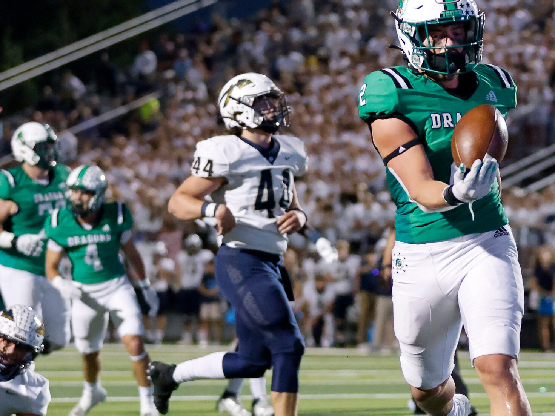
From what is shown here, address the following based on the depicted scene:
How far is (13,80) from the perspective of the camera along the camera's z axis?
56.6 m

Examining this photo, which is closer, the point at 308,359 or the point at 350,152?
the point at 308,359

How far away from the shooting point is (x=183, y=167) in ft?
151

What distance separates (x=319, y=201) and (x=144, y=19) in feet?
53.5

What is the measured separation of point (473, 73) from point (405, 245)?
701 millimetres

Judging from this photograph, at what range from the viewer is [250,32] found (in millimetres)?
56535

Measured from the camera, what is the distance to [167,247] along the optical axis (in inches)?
1747

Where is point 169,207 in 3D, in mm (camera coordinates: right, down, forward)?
(-590, -4, 14745)

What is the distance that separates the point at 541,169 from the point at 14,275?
2330 centimetres

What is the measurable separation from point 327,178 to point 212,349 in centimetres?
643

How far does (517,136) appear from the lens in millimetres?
43713

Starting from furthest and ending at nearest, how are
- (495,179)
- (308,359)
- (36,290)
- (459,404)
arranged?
(308,359), (36,290), (459,404), (495,179)

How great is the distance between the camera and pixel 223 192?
15.5 m

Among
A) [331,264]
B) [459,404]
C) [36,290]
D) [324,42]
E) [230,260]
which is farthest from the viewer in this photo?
[324,42]

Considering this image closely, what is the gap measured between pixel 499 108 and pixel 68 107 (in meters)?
46.9

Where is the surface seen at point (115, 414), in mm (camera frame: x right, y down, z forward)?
(-1194, 1526, 19959)

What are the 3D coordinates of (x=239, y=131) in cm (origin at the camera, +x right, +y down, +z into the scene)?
(-22, -44, 1559)

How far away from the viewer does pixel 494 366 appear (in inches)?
349

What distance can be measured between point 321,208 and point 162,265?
353cm

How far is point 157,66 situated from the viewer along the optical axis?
57.4 m

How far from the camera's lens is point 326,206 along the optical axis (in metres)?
40.9

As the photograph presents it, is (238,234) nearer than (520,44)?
Yes

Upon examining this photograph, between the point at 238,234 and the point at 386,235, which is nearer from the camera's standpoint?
the point at 238,234
